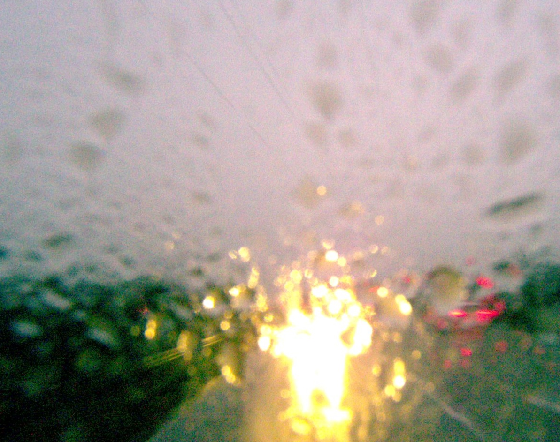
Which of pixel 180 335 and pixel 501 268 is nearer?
pixel 180 335

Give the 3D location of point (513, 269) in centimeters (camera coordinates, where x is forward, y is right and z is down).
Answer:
(5618, 3242, 642)

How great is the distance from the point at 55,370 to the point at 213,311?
19.2 metres

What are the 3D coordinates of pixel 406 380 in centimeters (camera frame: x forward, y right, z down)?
(828, 266, 329)

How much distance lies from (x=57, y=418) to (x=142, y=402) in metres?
2.70

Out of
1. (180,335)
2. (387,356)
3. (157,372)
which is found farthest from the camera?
(180,335)

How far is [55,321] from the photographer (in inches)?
395

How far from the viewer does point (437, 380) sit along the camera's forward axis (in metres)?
8.13

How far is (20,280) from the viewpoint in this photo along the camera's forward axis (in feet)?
159

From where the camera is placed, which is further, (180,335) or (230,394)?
(180,335)

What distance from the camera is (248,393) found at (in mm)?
7931

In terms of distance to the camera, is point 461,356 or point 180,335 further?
point 180,335

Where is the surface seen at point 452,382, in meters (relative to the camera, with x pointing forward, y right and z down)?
(7.87, 3.49, 3.20)

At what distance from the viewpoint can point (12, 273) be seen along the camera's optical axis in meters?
47.5

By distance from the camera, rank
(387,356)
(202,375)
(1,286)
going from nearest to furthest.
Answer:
(202,375)
(387,356)
(1,286)

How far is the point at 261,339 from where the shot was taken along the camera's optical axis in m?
19.9

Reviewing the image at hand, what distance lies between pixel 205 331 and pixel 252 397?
616 inches

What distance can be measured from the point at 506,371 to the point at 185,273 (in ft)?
68.9

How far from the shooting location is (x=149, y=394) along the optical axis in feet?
26.8

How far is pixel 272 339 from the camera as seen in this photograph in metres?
20.1

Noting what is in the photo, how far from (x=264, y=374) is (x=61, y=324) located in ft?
15.2

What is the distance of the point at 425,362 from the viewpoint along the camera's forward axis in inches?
423

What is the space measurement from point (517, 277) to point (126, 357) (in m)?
56.7
